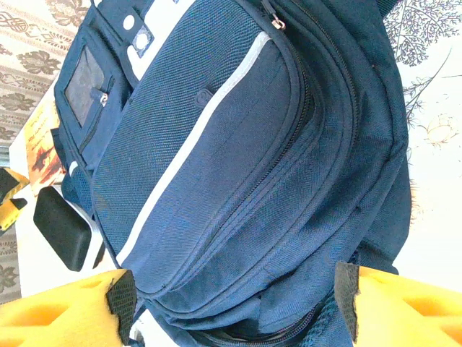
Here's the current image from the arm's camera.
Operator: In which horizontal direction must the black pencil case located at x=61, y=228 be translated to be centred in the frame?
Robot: right
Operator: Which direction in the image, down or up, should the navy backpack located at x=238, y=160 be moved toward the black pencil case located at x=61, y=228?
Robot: down
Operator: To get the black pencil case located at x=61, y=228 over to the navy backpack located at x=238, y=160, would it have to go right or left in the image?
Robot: right
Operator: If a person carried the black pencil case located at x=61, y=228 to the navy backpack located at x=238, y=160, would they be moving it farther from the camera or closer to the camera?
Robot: closer
